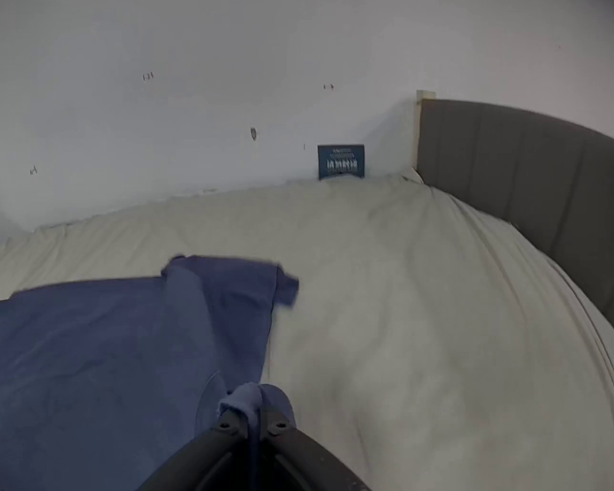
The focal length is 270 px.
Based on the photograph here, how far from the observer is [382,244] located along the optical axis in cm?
48.5

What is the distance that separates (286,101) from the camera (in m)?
0.880

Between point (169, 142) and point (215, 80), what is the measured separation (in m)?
0.277

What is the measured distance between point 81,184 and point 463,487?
1348 millimetres

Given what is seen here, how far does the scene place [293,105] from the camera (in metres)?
0.891

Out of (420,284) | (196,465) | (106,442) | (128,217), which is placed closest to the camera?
(196,465)

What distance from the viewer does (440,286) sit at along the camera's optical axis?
0.375 metres

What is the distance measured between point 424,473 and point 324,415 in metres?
0.110

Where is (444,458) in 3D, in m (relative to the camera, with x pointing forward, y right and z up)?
(0.172, 0.134, -0.178)

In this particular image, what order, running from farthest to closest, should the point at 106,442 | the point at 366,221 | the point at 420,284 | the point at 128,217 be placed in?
the point at 128,217, the point at 366,221, the point at 420,284, the point at 106,442

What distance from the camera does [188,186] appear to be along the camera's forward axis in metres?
0.950

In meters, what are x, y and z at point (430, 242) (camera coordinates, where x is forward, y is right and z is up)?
(0.486, 0.234, 0.011)

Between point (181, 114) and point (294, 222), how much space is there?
0.630 m

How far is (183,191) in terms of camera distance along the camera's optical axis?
954 millimetres

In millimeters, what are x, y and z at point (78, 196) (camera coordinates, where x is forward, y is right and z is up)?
(855, -932, 253)

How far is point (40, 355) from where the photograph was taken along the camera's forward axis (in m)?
0.227

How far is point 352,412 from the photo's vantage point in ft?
0.725

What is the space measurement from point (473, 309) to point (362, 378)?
19.7cm

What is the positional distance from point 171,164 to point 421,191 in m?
0.852

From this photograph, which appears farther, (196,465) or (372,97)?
(372,97)

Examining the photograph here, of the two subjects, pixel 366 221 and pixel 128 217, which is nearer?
pixel 366 221

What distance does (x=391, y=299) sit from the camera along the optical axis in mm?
357

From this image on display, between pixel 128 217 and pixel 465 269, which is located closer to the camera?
pixel 465 269
